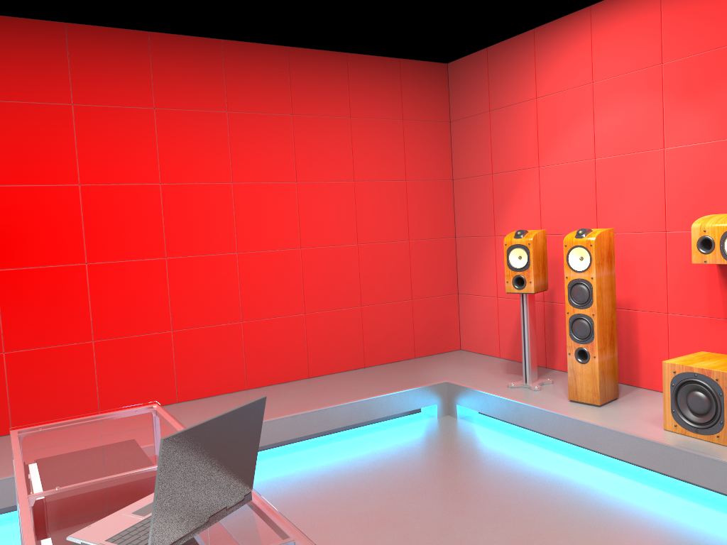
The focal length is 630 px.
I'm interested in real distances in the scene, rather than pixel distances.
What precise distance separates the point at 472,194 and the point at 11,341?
3.55 metres

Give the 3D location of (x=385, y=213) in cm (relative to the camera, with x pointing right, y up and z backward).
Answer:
(18, 48, -515)

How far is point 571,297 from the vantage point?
3768 millimetres

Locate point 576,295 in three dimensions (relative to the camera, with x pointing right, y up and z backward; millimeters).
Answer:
(1264, -137, -3730)

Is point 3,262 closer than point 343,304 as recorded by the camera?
Yes

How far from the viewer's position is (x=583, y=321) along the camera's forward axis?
372 cm

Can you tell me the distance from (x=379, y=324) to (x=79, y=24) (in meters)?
3.00

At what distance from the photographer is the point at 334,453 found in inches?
153

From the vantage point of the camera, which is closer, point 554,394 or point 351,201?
point 554,394

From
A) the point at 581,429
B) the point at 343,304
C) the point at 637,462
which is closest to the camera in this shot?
the point at 637,462

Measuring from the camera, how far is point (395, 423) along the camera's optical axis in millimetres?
4417

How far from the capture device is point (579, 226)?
14.3ft

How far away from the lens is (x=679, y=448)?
9.81 feet

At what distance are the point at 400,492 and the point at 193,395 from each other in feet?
5.89

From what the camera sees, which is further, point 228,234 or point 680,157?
point 228,234

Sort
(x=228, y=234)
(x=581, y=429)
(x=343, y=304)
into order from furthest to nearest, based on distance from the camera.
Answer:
(x=343, y=304) → (x=228, y=234) → (x=581, y=429)

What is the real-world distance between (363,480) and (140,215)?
7.33 ft

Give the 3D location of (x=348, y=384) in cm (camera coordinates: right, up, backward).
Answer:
(-11, -82, -456)

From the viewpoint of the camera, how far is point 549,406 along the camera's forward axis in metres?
3.77

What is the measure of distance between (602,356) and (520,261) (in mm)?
811

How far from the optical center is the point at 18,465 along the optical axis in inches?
78.2

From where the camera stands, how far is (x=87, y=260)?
4007 millimetres

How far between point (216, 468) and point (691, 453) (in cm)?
243
